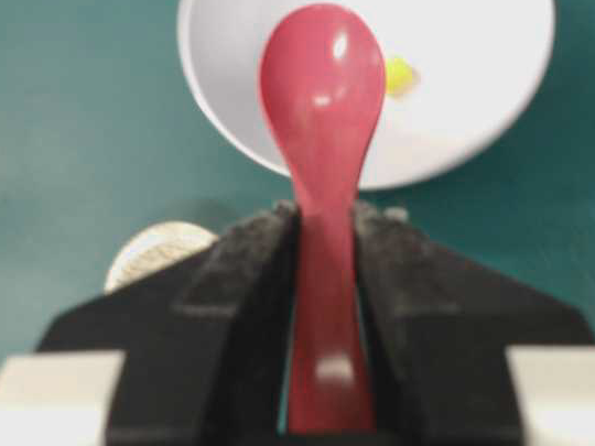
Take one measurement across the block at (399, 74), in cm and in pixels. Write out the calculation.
Actual span ≈ 1.8 cm
Endpoints: (399, 57), (401, 93)
Span in the image = √((401 - 399)² + (93 - 57)²) = 36 px
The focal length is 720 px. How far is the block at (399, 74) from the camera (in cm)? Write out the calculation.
Depth = focal length · actual span / span in the image = 720 · 1.8 / 36 = 36.0 cm
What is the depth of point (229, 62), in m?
0.33
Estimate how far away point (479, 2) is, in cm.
33.6
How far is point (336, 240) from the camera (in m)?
0.16
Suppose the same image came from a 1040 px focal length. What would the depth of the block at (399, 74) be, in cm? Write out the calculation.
Depth = focal length · actual span / span in the image = 1040 · 1.8 / 36 = 52.0 cm
